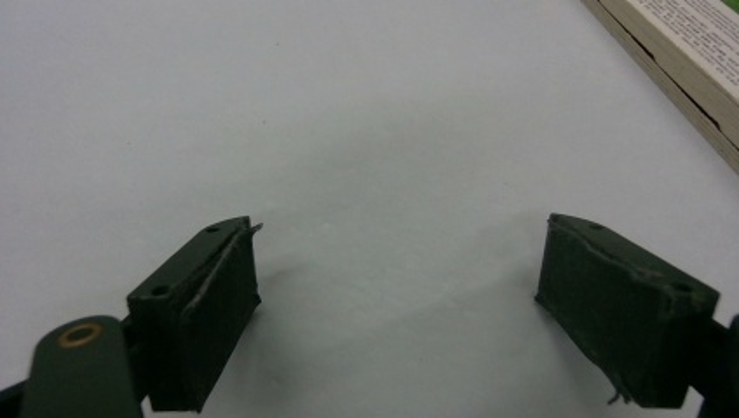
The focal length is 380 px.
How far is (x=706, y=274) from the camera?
0.345ft

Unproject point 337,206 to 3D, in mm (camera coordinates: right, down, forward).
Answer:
(-10, -1, 118)

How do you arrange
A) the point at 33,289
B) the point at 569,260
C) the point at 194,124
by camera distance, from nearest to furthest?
the point at 569,260 → the point at 33,289 → the point at 194,124

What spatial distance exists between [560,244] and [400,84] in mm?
86

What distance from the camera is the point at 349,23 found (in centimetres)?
15.7

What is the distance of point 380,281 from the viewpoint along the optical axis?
10.7cm

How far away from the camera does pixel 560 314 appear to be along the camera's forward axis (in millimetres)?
85

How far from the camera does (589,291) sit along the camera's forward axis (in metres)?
0.07

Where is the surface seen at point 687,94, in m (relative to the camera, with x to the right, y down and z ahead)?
(0.109, -0.039, 0.129)

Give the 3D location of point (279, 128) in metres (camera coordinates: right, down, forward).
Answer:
(-0.032, -0.029, 0.133)

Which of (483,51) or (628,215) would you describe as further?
(483,51)

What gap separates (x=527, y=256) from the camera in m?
0.11

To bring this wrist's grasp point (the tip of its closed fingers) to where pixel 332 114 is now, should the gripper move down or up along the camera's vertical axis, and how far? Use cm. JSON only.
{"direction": "up", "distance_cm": 4.1}

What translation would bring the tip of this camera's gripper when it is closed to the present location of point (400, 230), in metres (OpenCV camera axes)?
(-0.001, -0.001, 0.000)

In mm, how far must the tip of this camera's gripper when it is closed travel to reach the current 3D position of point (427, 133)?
39

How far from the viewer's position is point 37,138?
0.438 ft

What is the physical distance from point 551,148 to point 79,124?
0.17 metres

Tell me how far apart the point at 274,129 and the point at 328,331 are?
0.236 ft

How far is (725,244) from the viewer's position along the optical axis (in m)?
0.11

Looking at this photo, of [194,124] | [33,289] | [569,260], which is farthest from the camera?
[194,124]

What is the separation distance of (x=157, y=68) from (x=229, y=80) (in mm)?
31

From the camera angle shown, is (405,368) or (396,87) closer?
(405,368)

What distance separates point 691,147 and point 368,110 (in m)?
0.11

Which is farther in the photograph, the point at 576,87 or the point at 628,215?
the point at 576,87

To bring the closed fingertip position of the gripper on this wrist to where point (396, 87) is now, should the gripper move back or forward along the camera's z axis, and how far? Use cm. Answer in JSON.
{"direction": "forward", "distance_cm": 2.7}

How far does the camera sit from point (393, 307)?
0.10 metres

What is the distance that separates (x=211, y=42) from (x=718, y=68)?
0.18m
